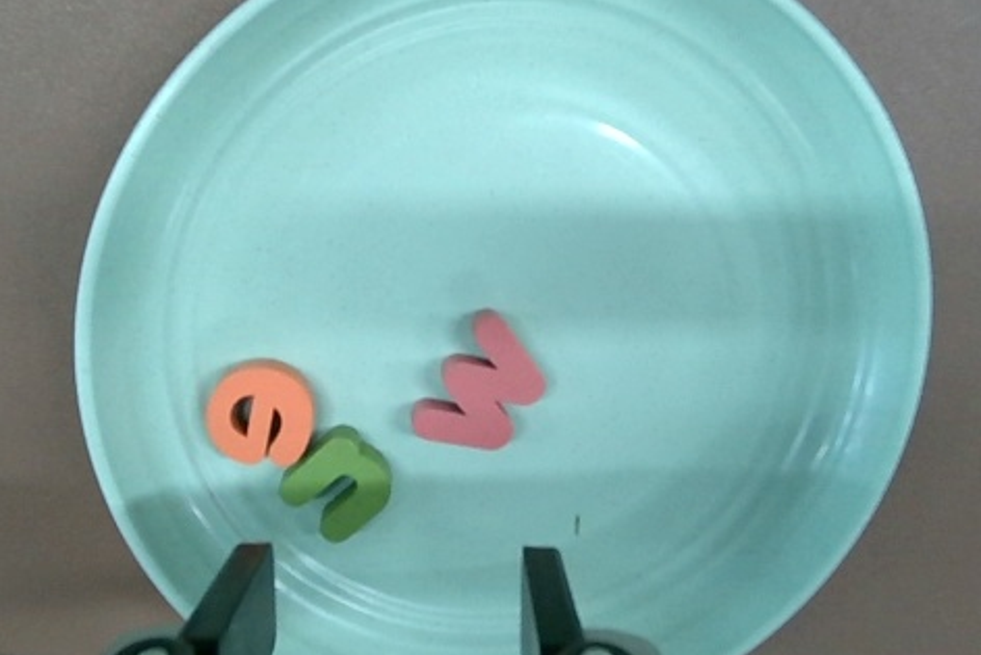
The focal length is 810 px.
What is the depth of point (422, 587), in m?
0.216
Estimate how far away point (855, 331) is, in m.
0.202
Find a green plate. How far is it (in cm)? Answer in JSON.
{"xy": [616, 111], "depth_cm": 19.4}
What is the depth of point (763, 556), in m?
0.213
